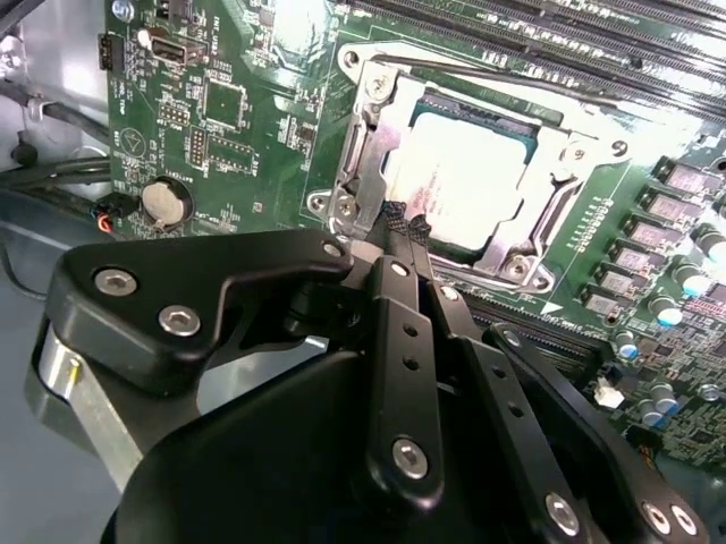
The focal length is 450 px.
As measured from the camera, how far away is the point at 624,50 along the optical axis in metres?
0.13

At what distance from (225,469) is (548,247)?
14.2 centimetres

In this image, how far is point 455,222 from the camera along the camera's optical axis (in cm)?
16.5

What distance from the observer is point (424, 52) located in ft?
0.48

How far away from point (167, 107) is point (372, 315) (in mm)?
137

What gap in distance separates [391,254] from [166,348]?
0.255 feet

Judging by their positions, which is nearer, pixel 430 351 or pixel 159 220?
pixel 430 351

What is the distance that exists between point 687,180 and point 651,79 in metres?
0.03

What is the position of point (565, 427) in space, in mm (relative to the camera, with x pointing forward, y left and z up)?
(96, -44, -34)

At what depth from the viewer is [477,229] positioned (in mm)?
165

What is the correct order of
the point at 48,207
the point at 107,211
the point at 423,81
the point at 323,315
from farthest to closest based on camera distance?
the point at 48,207
the point at 107,211
the point at 423,81
the point at 323,315

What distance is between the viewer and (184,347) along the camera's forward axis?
2.65 inches

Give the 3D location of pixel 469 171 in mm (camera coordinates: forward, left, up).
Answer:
(155, -37, 34)

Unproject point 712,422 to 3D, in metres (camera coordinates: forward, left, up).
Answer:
(0.189, -0.149, -0.065)

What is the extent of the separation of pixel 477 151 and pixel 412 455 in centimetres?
11.4

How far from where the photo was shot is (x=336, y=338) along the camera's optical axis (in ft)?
0.36

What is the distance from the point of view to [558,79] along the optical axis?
0.461 ft

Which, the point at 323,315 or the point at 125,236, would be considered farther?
the point at 125,236

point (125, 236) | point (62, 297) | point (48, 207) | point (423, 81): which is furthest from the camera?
point (48, 207)

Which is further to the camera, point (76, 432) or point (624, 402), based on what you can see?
point (624, 402)

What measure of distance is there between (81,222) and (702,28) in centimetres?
27.3

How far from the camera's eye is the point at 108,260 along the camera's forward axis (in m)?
0.07

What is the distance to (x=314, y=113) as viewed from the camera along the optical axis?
0.17 m
